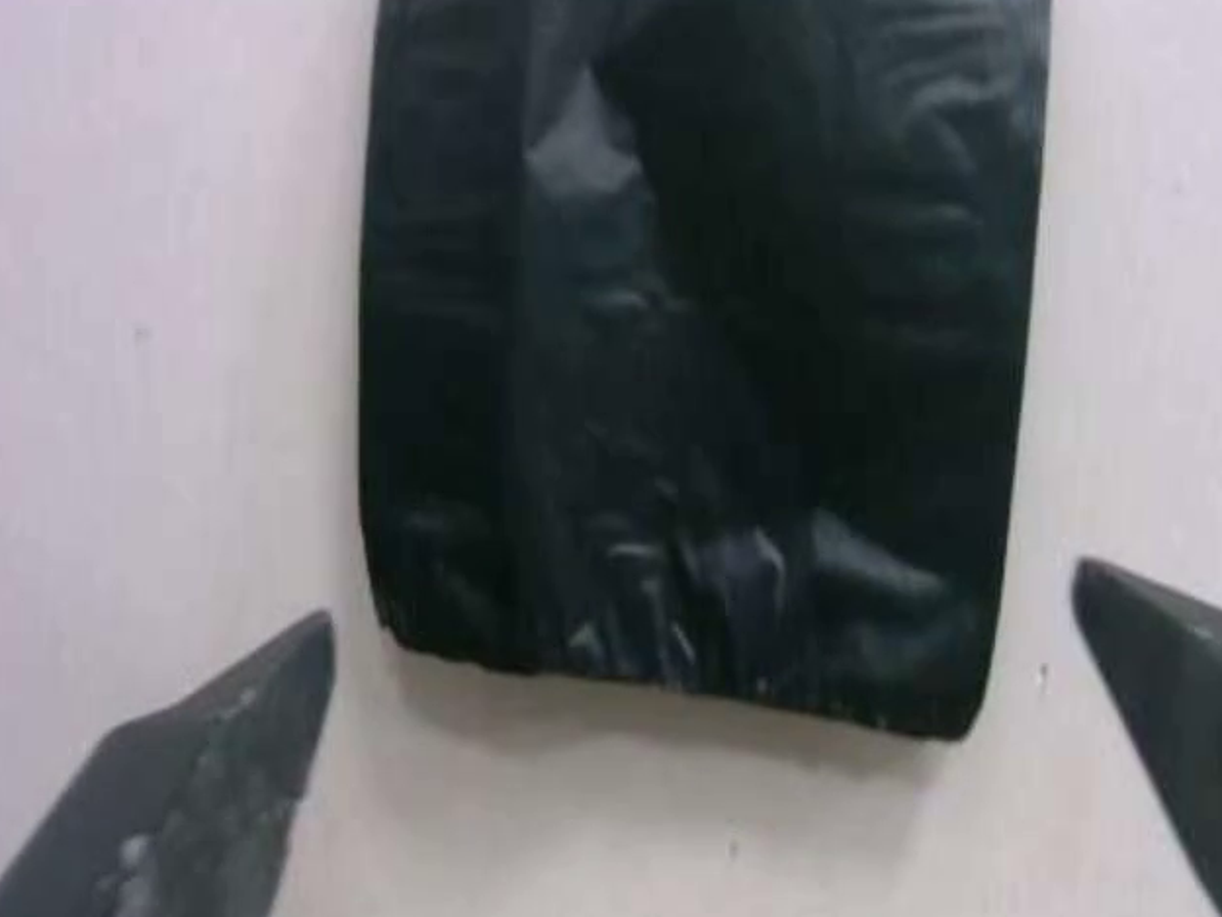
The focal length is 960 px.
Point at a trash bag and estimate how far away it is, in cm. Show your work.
Pixel: (712, 79)
Endpoints: (364, 233), (1028, 284)
Apparent size = √((1028 - 364)² + (284 - 233)²) = 666 px
Real size ≈ 30.1 cm
Depth = focal length × real size / apparent size = 960 × 30.1 / 666 = 43.4 cm
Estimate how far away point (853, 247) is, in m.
0.407
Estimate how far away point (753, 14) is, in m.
0.405
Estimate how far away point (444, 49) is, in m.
0.439
